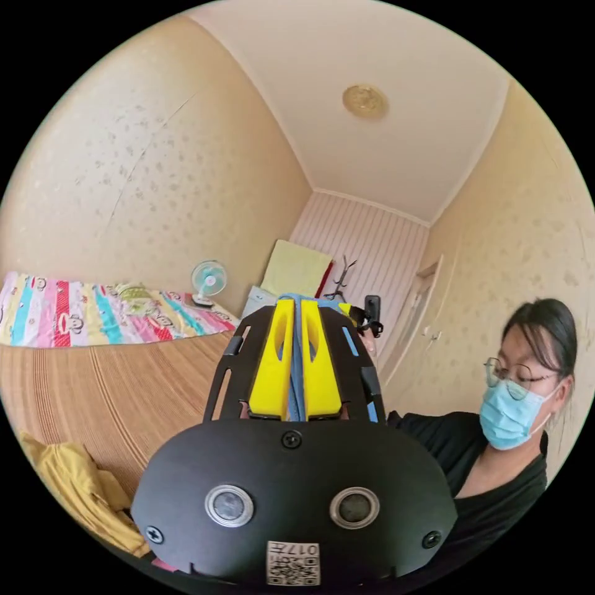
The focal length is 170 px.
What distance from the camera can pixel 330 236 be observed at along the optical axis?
308.0cm

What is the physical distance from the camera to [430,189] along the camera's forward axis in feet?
6.003

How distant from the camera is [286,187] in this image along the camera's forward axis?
2560 millimetres

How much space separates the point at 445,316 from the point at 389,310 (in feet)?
5.227

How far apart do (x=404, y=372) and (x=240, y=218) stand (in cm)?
271.8

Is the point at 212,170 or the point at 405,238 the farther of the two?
the point at 405,238

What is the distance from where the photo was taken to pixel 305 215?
322.6 centimetres

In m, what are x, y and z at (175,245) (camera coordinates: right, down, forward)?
(-1.293, -0.624, 1.492)

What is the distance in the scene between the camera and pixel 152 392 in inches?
21.83

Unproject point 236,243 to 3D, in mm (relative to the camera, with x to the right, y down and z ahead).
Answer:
(-878, -853, 2241)

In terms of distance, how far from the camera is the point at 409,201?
2326 millimetres

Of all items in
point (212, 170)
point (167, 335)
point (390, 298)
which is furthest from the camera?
point (390, 298)

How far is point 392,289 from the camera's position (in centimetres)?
278.6

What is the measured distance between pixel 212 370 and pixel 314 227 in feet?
9.907

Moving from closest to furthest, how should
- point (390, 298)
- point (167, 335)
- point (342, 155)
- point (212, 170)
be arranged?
1. point (167, 335)
2. point (212, 170)
3. point (342, 155)
4. point (390, 298)

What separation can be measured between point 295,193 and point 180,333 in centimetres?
296.5

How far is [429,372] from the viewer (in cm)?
109.5

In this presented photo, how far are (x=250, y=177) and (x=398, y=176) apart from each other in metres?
2.130

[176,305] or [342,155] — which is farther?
[342,155]

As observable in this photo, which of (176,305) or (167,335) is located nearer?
(167,335)

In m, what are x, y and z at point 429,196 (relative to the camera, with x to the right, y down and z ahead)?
(2.012, -1.687, 1.971)

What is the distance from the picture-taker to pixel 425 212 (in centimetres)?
235.7

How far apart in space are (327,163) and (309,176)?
0.602m
